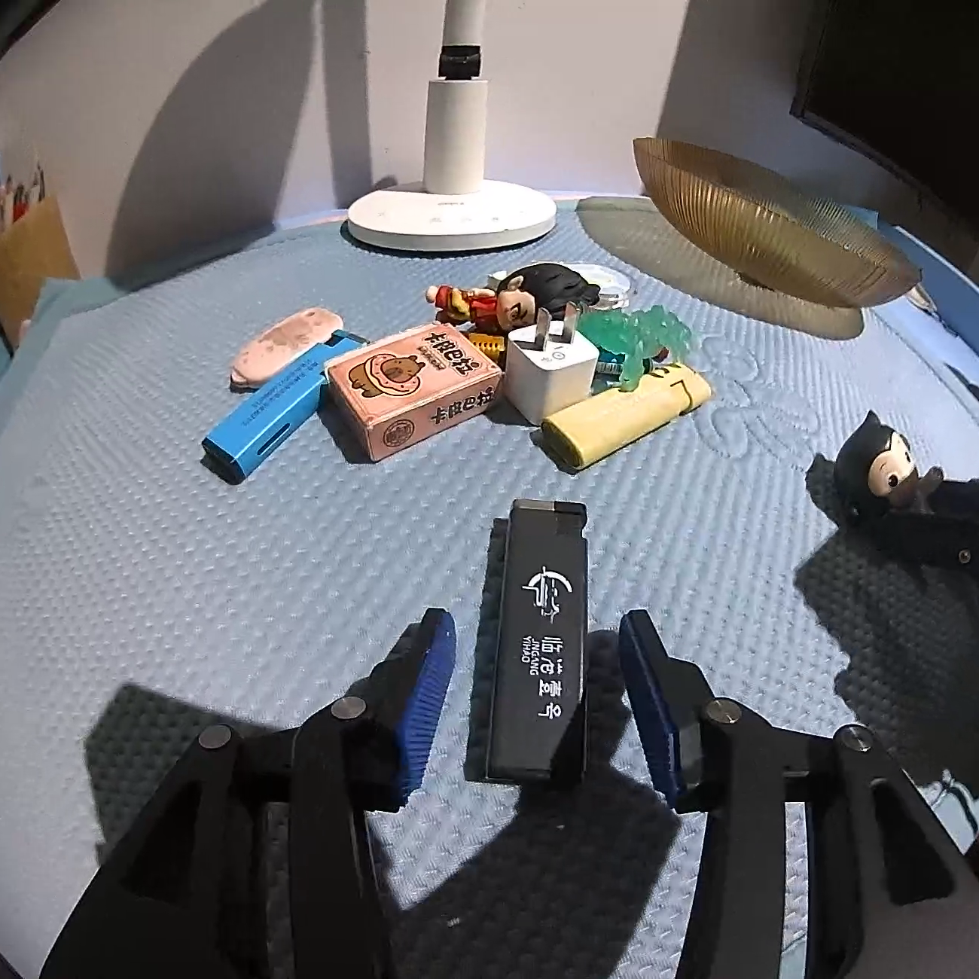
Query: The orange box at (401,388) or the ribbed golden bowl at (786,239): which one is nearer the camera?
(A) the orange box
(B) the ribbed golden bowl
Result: (A)
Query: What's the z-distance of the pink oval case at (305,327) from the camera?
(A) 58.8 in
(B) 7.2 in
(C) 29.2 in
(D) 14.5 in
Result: (B)
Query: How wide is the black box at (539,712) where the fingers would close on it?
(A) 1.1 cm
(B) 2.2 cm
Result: (B)
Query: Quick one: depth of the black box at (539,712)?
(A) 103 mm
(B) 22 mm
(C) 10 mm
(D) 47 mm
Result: (A)
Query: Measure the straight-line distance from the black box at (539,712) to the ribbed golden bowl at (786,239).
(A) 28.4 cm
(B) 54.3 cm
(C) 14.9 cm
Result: (A)
